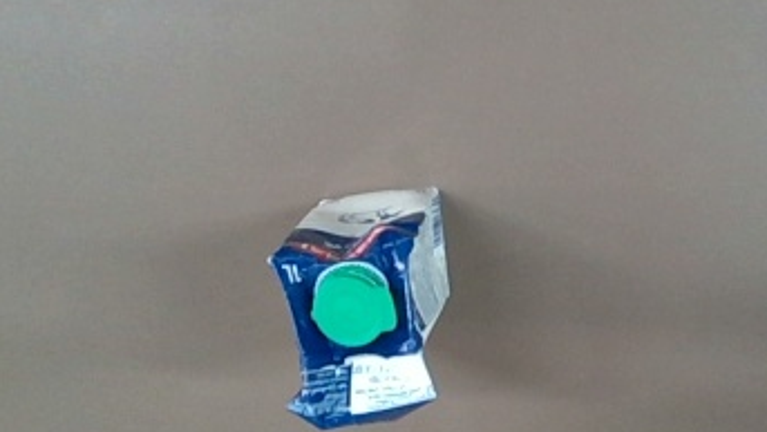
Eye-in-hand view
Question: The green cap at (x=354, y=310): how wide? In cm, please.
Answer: To fit around the green cap at (x=354, y=310), the fingers should spread 3.4 cm.

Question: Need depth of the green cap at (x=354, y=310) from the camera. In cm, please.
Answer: The estimated depth of the green cap at (x=354, y=310) from the camera is 34.7 cm.

